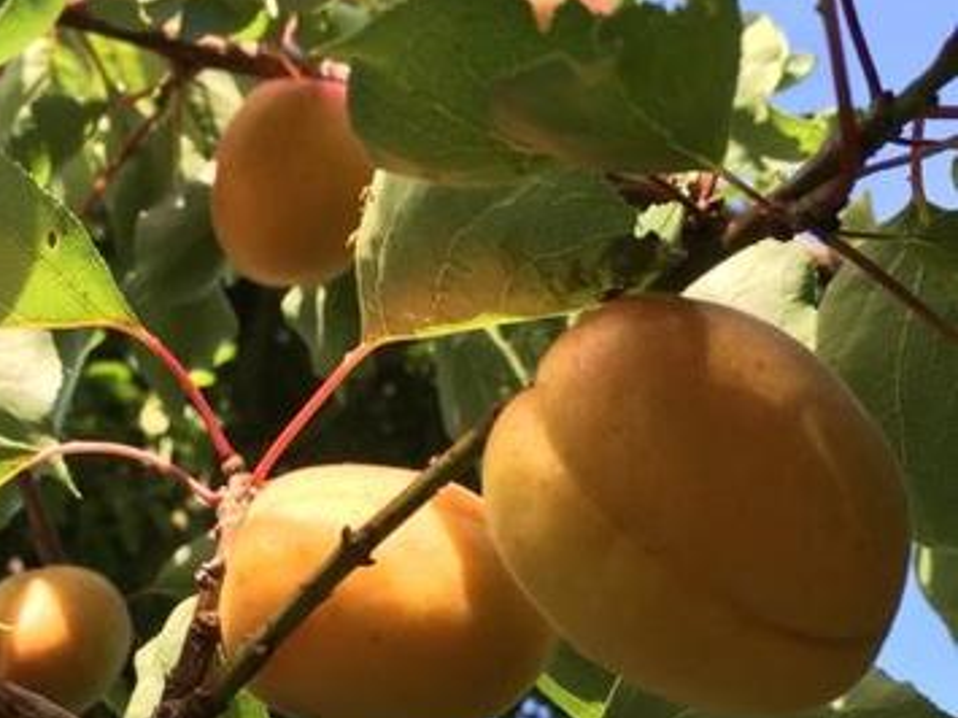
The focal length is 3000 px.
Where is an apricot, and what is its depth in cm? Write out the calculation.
Position in the image: (700, 508)
Endpoints: (543, 363), (867, 665)
Span in pixels = sqrt((867 - 543)^2 + (665 - 363)^2) = 443 px
Physical span: about 4.4 cm
Depth = focal length * physical span / span in pixels = 3000 * 4.4 / 443 = 29.8 cm
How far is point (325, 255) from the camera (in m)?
0.512
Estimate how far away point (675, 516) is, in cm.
29.7
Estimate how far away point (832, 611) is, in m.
0.303
